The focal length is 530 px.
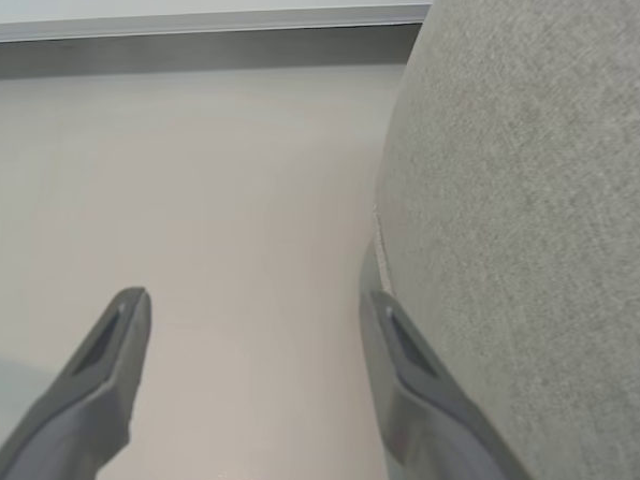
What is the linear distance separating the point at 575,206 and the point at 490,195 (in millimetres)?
39

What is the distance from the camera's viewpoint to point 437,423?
78mm

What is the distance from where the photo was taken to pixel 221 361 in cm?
39.0

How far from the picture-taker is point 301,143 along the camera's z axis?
52.2 cm

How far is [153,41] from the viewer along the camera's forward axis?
0.599 m

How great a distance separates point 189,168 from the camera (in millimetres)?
494

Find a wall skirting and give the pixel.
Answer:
(32, 49)

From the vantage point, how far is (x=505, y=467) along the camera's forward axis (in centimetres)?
7.2

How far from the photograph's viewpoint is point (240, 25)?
518 mm

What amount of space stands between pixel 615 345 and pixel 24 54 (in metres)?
0.652

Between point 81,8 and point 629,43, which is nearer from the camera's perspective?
point 629,43

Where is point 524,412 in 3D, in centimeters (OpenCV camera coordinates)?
(5.8, 5.0, 16.0)

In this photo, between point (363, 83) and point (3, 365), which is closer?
point (3, 365)

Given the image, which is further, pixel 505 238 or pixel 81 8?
pixel 81 8

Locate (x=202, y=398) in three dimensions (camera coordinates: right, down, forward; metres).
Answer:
(-0.085, 0.116, 0.372)

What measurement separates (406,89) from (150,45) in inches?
16.61

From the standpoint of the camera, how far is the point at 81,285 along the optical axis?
0.414 metres

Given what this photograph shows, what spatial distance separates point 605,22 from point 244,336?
12.39 inches
